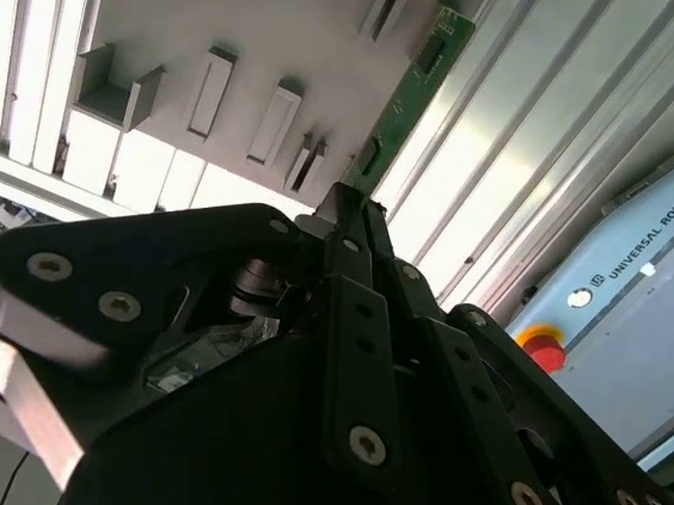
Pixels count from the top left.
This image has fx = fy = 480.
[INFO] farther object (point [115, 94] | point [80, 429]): Point [115, 94]
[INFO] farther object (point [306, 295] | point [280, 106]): Point [280, 106]
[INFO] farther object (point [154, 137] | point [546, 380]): Point [154, 137]
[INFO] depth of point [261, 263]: 11 centimetres
